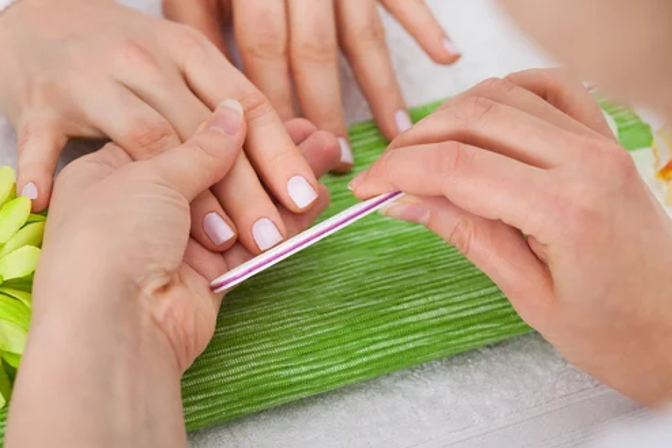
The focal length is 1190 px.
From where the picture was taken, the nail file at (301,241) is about 672 mm away.
